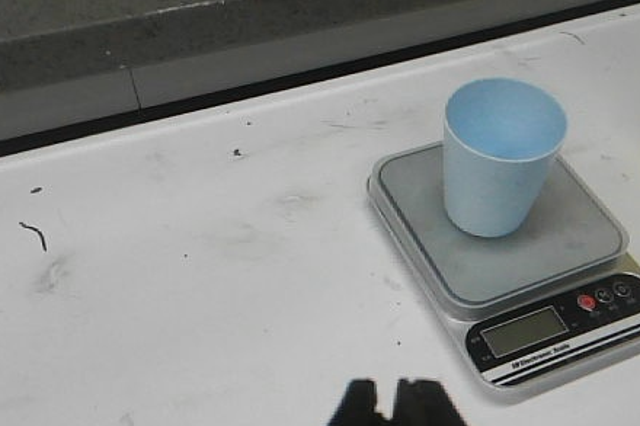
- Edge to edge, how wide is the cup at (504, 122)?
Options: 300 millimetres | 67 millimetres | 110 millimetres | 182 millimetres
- 67 millimetres
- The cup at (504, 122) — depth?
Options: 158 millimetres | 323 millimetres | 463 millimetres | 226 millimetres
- 463 millimetres
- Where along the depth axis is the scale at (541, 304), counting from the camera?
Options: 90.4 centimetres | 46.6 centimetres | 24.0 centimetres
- 46.6 centimetres
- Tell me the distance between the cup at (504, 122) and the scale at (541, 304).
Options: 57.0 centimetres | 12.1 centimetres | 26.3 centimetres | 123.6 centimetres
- 12.1 centimetres
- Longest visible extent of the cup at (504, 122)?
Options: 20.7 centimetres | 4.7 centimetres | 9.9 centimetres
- 9.9 centimetres
